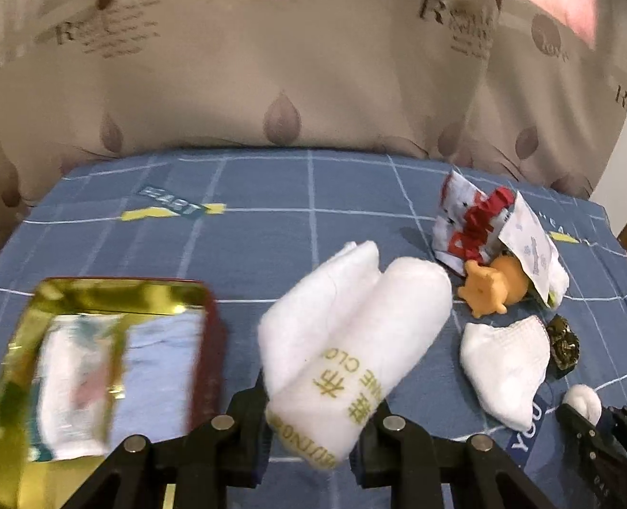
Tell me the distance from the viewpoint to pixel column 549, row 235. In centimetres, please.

Approximately 36.0 centimetres.

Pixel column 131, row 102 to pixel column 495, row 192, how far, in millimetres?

About 485 millimetres.

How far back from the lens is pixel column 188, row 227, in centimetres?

Maybe 29.9 centimetres.

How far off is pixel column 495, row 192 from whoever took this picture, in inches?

It's 9.1 inches away.

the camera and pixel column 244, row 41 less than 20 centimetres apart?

no

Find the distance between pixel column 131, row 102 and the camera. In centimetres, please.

It's 33.8 centimetres away.

